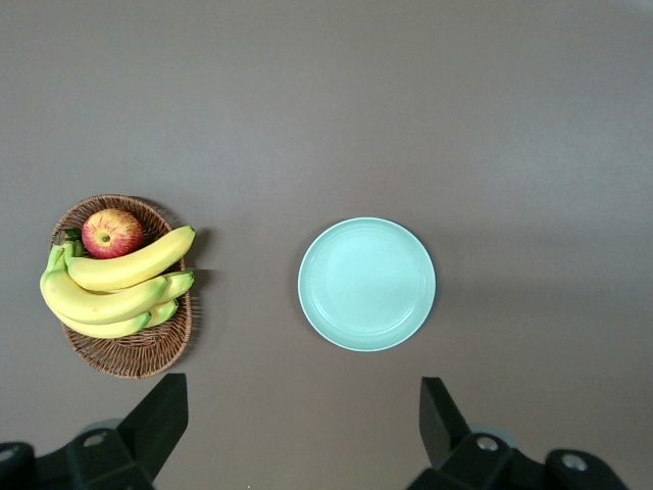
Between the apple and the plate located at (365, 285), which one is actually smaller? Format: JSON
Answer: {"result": "apple"}
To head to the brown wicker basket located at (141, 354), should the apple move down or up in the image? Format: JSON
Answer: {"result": "down"}
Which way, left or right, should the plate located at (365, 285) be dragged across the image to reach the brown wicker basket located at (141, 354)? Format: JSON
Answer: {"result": "left"}
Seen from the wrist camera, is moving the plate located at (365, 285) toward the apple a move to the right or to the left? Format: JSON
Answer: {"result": "left"}
